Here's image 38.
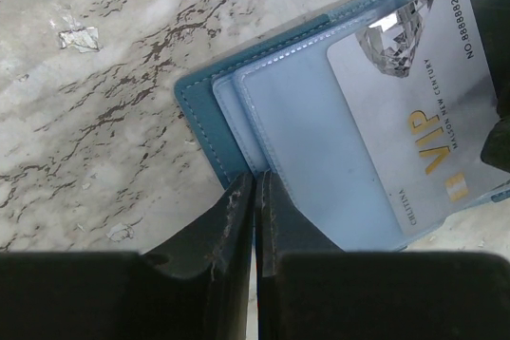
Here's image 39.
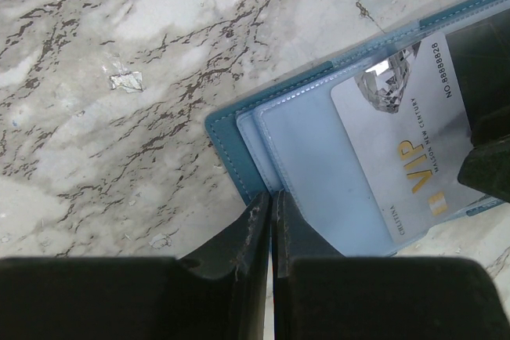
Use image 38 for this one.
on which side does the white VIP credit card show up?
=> Right
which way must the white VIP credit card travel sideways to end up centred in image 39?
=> Left
